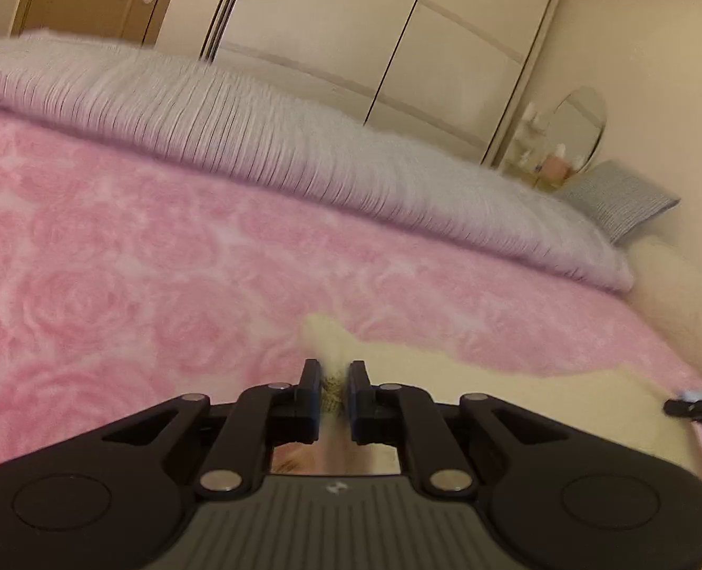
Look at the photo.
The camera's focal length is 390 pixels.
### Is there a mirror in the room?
Yes, there is a rounded mirror in the background on the right.

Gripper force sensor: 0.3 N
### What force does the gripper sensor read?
0.3 N

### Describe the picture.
A black two-fingered gripper holds the edge of a pale yellow cloth on a bed with pink rose-patterned bedding, with a rolled-up ribbed cover, a wardrobe and a small vanity area behind.

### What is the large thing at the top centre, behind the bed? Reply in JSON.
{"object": "wardrobe"}

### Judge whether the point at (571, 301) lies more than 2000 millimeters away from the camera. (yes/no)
no

